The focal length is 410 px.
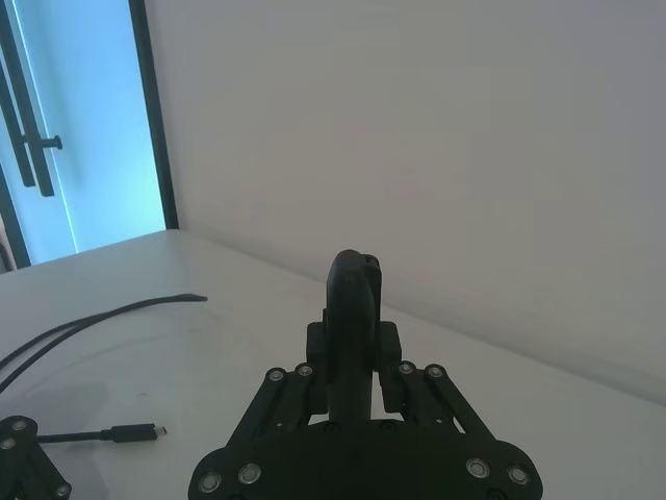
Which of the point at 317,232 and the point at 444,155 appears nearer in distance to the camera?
the point at 444,155

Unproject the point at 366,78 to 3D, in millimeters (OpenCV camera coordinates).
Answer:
(34, -181, 431)

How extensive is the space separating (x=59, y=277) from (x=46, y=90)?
35.23 inches

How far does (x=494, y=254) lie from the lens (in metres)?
0.399

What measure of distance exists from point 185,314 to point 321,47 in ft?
1.087

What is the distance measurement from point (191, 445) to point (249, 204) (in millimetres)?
397

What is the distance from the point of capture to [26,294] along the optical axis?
19.10 inches

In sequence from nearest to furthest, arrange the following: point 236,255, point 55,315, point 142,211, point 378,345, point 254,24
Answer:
1. point 378,345
2. point 55,315
3. point 254,24
4. point 236,255
5. point 142,211

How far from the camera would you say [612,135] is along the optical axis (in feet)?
1.021

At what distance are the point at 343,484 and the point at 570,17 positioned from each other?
1.177 ft

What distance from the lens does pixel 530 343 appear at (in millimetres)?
400

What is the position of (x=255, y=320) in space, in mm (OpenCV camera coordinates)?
(-84, 75, 435)

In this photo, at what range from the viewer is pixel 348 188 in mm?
490

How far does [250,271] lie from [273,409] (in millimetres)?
443

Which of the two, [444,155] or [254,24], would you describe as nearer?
[444,155]

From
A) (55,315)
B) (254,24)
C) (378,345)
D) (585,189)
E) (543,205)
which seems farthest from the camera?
(254,24)

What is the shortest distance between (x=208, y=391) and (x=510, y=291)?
0.292m

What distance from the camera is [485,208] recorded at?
39.2 cm

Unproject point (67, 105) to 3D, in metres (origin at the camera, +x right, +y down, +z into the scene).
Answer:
(-0.715, -0.385, 1.081)

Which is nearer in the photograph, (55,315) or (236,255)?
(55,315)

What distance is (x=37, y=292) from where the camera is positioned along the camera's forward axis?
49.1 centimetres

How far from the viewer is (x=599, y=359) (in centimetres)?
36.3

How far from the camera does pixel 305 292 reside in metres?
0.505
